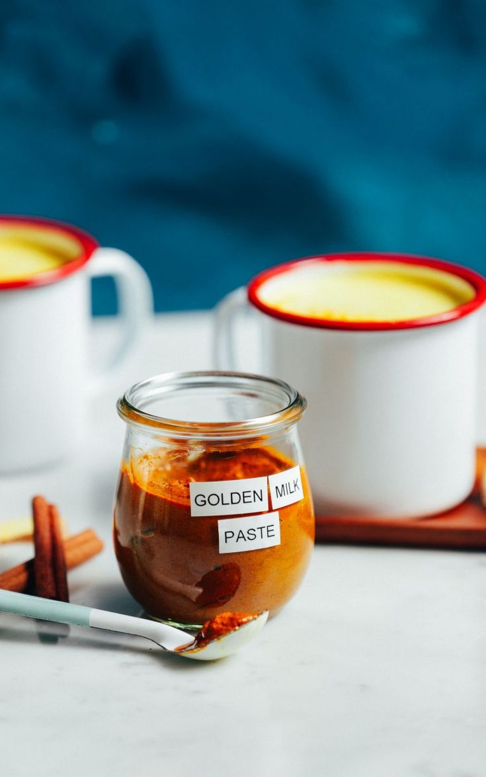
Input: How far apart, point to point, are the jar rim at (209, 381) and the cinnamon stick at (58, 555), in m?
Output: Approximately 0.085 meters.
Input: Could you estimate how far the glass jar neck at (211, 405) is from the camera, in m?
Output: Approximately 0.576 meters.
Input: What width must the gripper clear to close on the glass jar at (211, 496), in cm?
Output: Approximately 6.4 centimeters.
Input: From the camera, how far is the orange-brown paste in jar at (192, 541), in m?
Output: Approximately 0.516 meters.
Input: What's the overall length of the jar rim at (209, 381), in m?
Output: Approximately 0.066 meters.
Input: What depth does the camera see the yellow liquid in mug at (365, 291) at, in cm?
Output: Approximately 63.3 centimeters.
